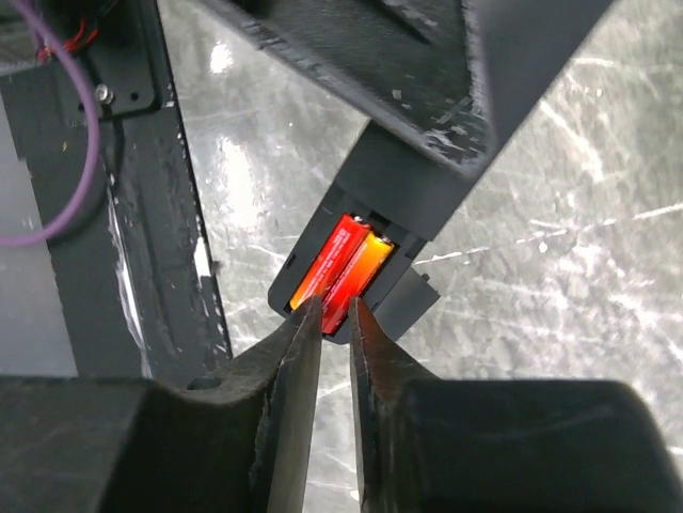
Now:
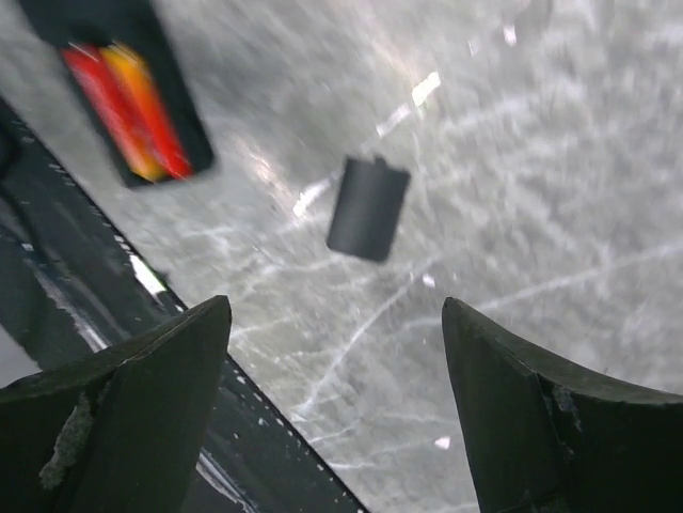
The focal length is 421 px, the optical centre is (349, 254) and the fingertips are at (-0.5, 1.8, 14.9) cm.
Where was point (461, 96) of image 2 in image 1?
[496, 267]
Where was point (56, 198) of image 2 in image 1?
[163, 157]
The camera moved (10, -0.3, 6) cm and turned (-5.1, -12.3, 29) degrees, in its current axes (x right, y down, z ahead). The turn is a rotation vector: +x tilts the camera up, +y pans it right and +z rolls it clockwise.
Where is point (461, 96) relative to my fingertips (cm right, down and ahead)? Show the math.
Same point in image 1: (496, 267)
Lens distortion: small
Corrected for the turn = (496, 267) rotated by (5.1, 12.3, -29) degrees = (581, 125)
Parallax in x = 581 - 461 = 120 px
Pixels from centre = 581 - 349 = 232 px
Depth = (focal length * move right - pixels from centre * move ahead) / parallax = (421 * 10 - 232 * 6) / 120 = (4210 - 1392) / 120 = 2818 / 120 = 23.5 cm
Right of the camera = (x - centre x) * depth / focal length = (461 - 349) * 23.5 / 421 = 6.3 cm
Down from the camera = (y - centre y) * depth / focal length = (96 - 254) * 23.5 / 421 = -8.8 cm
Offset = (right, down, depth) - fingertips = (6.3, -8.8, 23.5) - (-0.5, 1.8, 14.9) = (6.8, -10.6, 8.6) cm
Between the fingers? no
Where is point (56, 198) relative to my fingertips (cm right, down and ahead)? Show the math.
Same point in image 1: (163, 157)
Lens distortion: small
Corrected for the turn = (163, 157) rotated by (5.1, 12.3, -29) degrees = (227, 203)
Parallax in x = 227 - 56 = 171 px
Pixels from centre = 227 - 349 = -122 px
Depth = (focal length * move right - pixels from centre * move ahead) / parallax = (421 * 10 - (-122) * 6) / 171 = (4210 - (-732)) / 171 = 4942 / 171 = 28.9 cm
Right of the camera ~ -20.4 cm
Down from the camera ~ -3.9 cm
Offset = (right, down, depth) - fingertips = (-20.4, -3.9, 28.9) - (-0.5, 1.8, 14.9) = (-19.9, -5.7, 14.0) cm
Between the fingers? no
